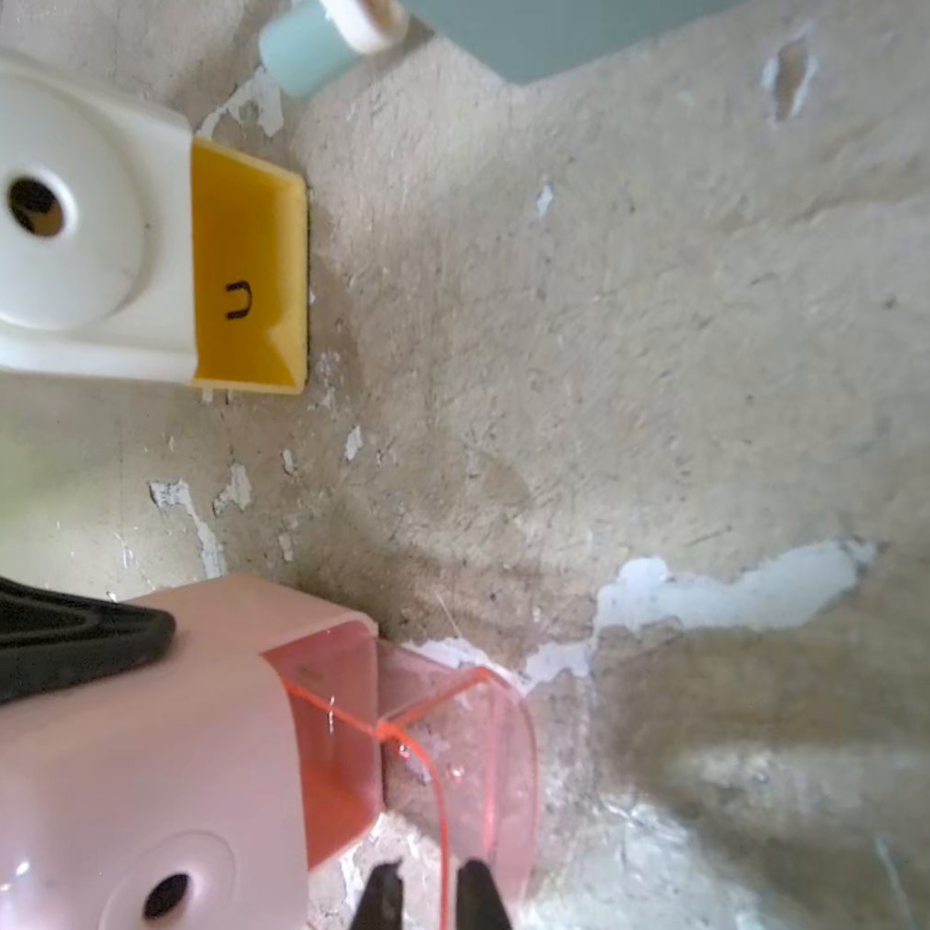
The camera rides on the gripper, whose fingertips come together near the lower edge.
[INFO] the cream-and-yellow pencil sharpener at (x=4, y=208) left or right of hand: Left.
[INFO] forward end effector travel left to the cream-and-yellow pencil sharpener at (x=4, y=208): 4 cm.
